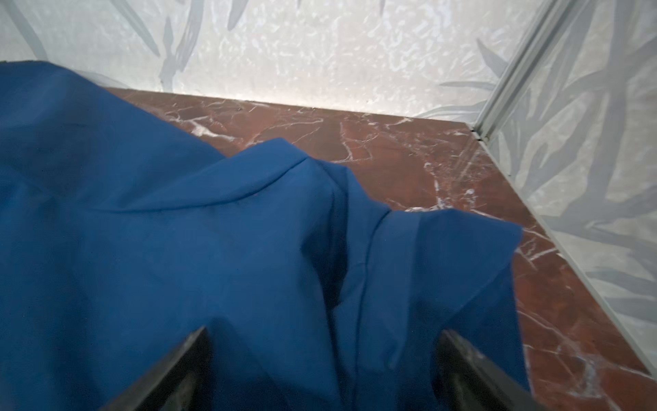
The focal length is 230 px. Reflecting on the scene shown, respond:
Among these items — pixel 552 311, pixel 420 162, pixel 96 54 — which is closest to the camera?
pixel 552 311

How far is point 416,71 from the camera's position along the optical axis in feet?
1.318

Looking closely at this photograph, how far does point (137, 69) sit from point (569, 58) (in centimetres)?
68.0

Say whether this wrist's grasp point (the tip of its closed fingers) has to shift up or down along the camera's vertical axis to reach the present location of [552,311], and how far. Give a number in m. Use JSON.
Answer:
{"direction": "down", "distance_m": 0.035}

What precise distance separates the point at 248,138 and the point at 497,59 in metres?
0.425

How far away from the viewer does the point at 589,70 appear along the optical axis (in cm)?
29.9

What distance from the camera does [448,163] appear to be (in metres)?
0.334

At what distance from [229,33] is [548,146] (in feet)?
1.709

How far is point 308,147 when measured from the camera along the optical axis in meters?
0.330

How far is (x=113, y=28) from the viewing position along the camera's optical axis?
0.373m

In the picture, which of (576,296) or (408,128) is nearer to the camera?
(576,296)

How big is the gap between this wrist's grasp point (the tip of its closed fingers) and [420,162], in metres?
0.299

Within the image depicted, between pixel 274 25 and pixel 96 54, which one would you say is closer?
pixel 274 25

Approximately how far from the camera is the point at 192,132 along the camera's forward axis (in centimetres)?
32.9

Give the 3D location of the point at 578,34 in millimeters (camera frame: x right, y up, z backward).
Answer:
(352, 220, -314)

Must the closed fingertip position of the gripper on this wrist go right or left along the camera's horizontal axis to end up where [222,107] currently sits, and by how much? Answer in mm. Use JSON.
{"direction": "left", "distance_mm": 159}

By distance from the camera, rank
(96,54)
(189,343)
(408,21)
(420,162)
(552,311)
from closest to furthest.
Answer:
1. (189,343)
2. (552,311)
3. (420,162)
4. (408,21)
5. (96,54)

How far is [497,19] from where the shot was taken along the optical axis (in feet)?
1.148

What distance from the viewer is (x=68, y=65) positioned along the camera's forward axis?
409 millimetres

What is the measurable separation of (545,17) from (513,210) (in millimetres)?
279

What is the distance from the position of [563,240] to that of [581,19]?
0.279 meters

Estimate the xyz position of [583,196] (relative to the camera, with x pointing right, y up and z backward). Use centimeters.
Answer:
(33.9, 1.4, -29.6)

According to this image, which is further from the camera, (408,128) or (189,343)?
(408,128)

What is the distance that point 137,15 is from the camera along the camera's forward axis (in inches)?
14.24

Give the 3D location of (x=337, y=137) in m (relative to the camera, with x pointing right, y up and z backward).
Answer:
(0.027, 0.099, -0.352)

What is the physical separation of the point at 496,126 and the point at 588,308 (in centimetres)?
32.7

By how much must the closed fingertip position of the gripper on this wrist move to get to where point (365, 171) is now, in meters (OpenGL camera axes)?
(0.062, 0.096, -0.212)
